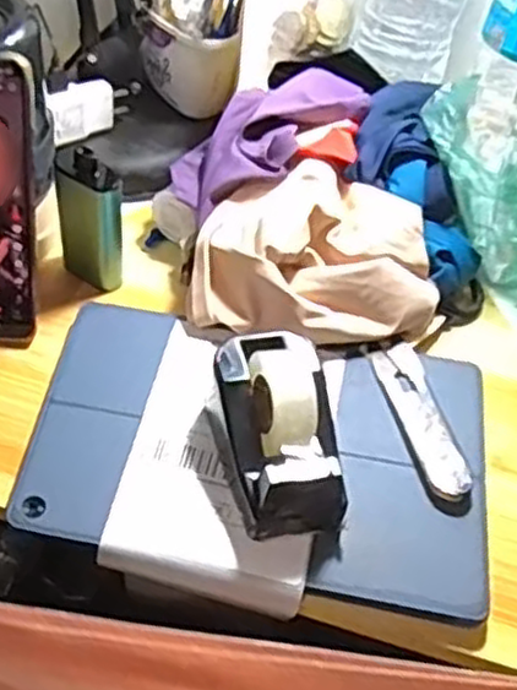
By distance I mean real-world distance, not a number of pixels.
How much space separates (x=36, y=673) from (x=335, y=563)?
0.21 metres

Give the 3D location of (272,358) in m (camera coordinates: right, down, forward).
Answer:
(0.006, 0.007, 0.433)

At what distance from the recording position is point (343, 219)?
0.50 metres

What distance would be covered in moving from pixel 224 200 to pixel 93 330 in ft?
0.37

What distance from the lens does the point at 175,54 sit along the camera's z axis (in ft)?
1.92

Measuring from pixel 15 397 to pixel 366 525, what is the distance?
0.21 m

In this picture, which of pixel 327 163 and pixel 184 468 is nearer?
pixel 184 468

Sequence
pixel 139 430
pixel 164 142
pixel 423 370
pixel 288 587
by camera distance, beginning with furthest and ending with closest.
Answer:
pixel 164 142
pixel 423 370
pixel 139 430
pixel 288 587

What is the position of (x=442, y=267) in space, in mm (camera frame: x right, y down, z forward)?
(105, -44, 516)

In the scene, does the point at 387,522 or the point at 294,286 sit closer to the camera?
the point at 387,522

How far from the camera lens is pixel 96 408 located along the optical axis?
0.46 m

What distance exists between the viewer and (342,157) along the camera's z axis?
1.649ft

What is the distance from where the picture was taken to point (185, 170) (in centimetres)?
54.3

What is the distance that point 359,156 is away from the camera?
505 mm

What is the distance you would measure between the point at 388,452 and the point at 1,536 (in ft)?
0.95

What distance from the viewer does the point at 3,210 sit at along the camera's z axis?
0.46 metres

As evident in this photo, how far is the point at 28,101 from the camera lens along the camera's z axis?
433mm

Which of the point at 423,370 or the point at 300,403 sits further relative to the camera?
the point at 423,370

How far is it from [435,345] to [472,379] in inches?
1.58

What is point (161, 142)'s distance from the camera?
23.29 inches

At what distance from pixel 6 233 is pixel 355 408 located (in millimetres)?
219

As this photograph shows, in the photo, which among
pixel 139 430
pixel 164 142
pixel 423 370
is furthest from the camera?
pixel 164 142

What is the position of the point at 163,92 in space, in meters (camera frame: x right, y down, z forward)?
(-0.069, -0.179, 0.600)
